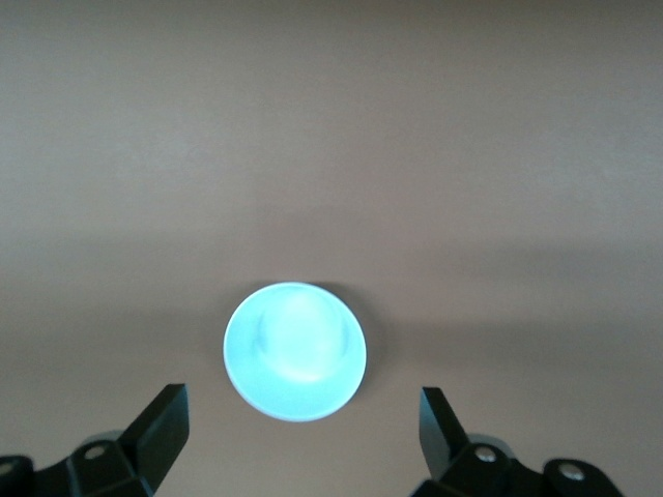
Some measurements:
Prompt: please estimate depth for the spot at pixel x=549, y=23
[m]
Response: Approximately 0.317 metres.

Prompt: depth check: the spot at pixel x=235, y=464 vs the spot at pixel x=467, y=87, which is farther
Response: Looks like the spot at pixel x=235, y=464.

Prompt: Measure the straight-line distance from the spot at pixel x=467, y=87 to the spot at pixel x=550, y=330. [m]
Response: 0.221 metres

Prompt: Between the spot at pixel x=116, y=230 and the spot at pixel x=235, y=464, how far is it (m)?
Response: Looks like 0.257 metres.

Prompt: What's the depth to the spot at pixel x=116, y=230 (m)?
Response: Estimated at 0.375 metres.

